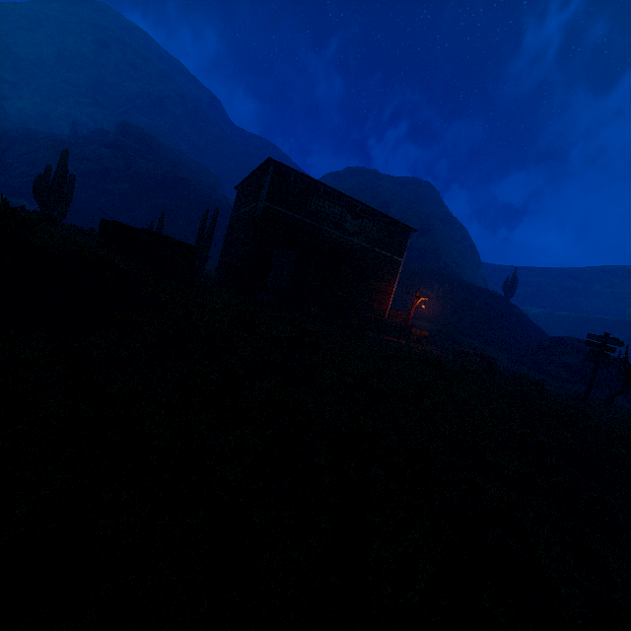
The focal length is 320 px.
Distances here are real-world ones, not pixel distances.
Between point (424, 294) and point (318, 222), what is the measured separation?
21822 mm

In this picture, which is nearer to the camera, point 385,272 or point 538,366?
point 385,272

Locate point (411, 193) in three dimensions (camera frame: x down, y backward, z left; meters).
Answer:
(-24.15, -62.56, -19.06)

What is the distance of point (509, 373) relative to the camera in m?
19.5

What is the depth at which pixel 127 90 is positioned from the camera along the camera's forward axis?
7675 centimetres

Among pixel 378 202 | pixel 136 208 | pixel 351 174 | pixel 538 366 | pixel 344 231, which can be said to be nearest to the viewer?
pixel 344 231

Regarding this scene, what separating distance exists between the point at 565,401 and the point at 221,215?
43.6m

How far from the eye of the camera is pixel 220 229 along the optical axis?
143 ft

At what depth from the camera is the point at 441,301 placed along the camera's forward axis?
1367 inches

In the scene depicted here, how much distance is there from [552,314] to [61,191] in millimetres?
78811

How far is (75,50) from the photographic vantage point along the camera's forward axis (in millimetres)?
75875

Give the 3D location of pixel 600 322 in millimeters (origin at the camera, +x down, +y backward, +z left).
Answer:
(1306, -55719, -50408)

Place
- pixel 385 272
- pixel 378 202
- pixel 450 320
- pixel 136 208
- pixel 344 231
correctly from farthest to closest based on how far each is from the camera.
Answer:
pixel 378 202, pixel 136 208, pixel 450 320, pixel 385 272, pixel 344 231

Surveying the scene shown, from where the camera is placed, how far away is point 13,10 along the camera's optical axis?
2928 inches

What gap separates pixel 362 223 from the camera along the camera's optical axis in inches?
749

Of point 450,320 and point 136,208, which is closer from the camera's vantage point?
point 450,320

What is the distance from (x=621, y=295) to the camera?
72.6 metres

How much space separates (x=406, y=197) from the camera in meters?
61.1

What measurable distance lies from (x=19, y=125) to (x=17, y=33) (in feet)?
110

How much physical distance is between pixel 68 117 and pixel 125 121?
2620 cm

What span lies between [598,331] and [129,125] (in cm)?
8410

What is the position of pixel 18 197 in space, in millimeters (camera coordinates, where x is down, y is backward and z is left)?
(-13117, -35125, 33094)

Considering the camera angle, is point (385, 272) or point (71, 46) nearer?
point (385, 272)
